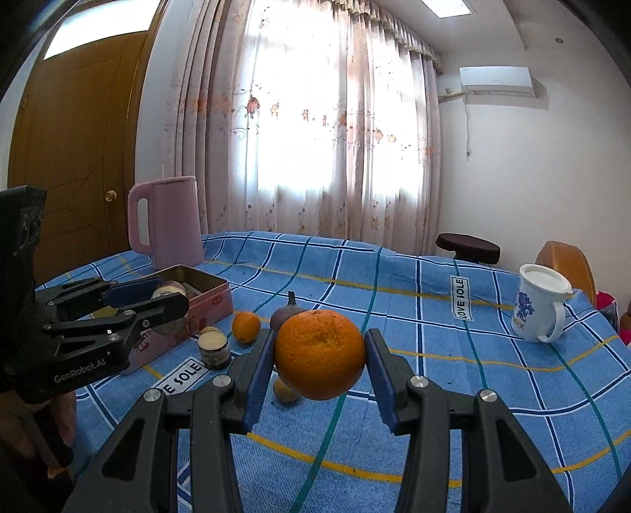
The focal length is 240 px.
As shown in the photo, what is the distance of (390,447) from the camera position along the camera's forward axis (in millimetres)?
145

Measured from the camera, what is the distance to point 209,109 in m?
0.900

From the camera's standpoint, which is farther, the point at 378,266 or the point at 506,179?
the point at 506,179

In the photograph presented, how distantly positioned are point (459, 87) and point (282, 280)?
2.801 metres

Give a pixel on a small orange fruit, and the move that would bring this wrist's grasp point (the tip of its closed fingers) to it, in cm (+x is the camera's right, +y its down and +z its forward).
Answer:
[245,326], offset (-8.4, 2.7, 13.7)

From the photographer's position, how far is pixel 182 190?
458 millimetres

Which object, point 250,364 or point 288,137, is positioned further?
point 288,137

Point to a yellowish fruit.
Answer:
(285,391)

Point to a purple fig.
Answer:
(286,314)

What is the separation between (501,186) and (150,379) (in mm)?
2673

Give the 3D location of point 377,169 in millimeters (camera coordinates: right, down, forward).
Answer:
(442, -761, 1648)

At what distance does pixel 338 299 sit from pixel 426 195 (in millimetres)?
2114

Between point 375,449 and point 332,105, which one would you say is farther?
point 332,105

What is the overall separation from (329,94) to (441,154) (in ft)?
4.880

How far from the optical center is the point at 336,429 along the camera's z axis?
166 mm

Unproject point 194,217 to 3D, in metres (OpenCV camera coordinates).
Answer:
(-0.291, -0.127, 0.509)

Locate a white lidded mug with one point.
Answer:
(540,308)

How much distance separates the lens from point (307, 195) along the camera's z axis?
1.389m

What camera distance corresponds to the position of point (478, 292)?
354mm

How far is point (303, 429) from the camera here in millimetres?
166

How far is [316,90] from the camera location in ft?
3.828
